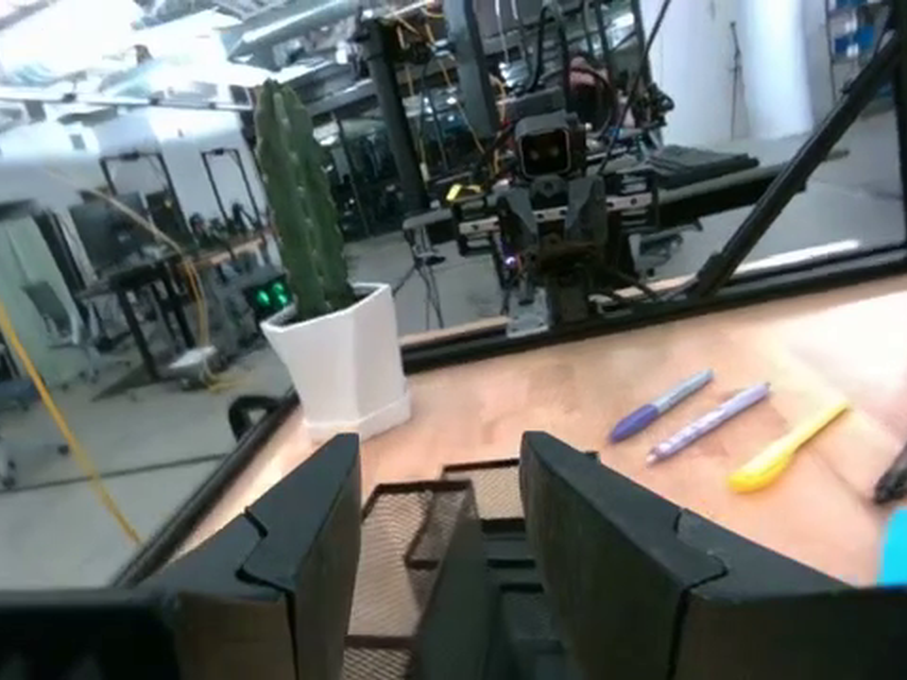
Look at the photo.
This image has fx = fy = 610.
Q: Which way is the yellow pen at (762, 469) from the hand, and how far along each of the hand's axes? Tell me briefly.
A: Head 0.239 meters right, 0.155 meters down and 0.249 meters forward.
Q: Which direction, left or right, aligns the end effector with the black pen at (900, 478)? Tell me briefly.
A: Hmm, right.
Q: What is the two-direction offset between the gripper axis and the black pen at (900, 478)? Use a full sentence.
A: It's 0.290 meters right and 0.136 meters down in the gripper's frame.
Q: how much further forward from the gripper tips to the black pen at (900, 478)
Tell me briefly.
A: 0.207 meters from the fingertips.
